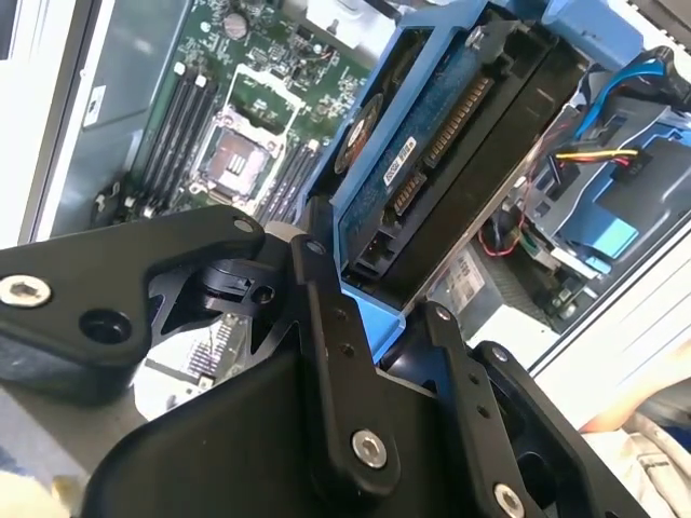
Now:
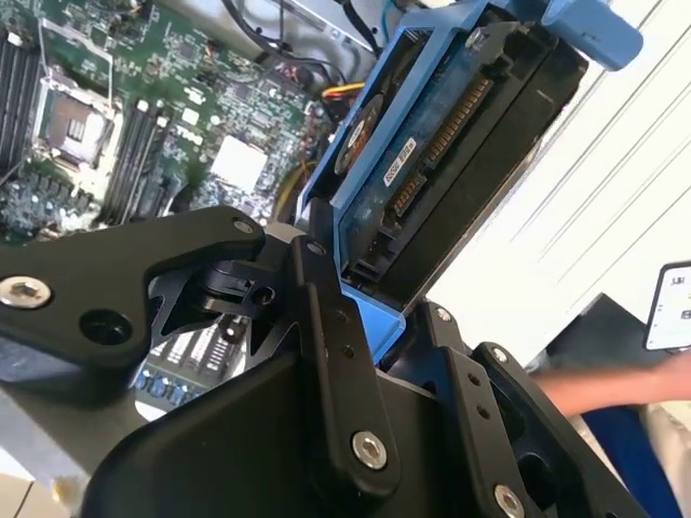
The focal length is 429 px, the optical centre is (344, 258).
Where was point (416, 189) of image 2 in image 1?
moved
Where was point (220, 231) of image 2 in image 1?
on the gripper
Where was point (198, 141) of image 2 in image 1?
hidden
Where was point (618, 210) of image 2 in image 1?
out of view
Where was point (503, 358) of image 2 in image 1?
on the gripper
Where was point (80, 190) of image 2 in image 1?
hidden
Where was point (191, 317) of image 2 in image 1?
on the gripper
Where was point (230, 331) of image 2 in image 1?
hidden
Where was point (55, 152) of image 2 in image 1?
[211, 185]
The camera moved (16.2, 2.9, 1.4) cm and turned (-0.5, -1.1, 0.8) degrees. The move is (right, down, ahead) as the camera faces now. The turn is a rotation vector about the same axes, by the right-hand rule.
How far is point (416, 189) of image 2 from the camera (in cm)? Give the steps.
In image 1: it moved, so can't triangulate
Estimated depth: about 11.7 cm
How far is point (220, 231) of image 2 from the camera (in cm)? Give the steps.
In image 1: it moves with the camera, so can't triangulate
Estimated depth: about 9.8 cm
